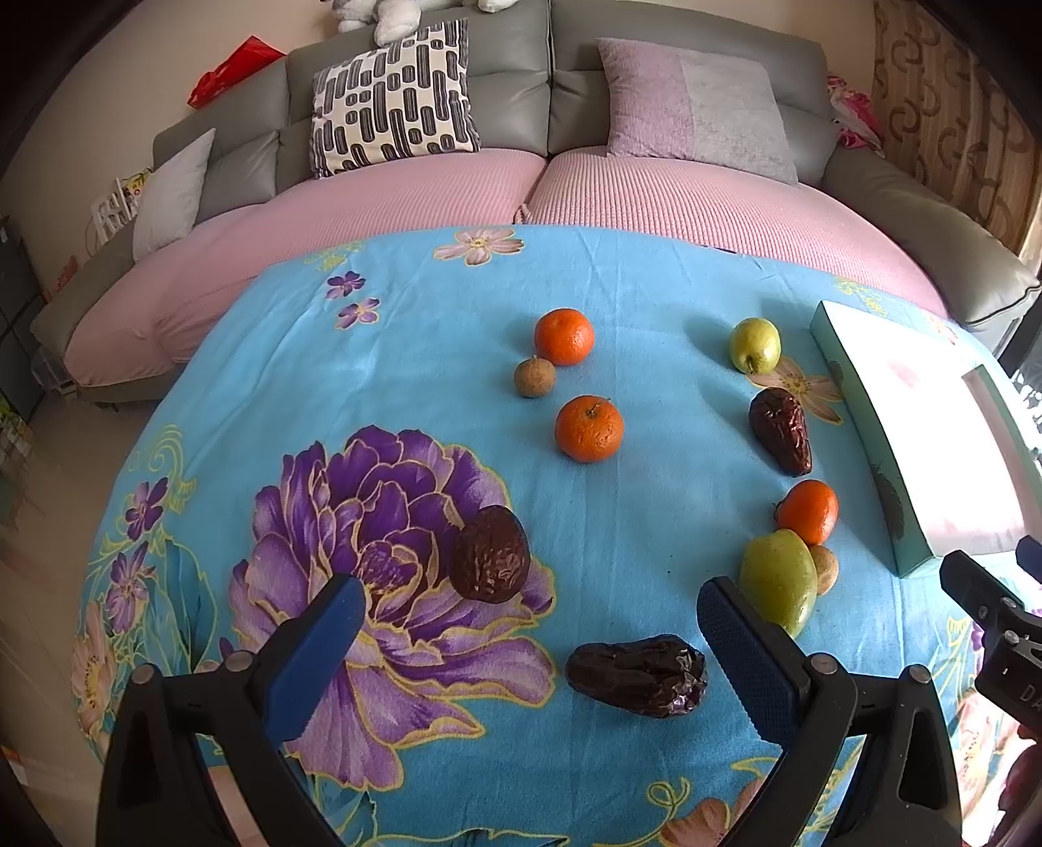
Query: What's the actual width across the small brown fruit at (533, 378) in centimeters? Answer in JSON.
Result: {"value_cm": 2.4}
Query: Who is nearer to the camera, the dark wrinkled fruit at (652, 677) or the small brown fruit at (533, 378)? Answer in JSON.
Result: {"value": "dark wrinkled fruit"}
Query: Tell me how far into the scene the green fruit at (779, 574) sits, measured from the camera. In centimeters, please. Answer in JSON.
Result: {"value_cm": 14.3}
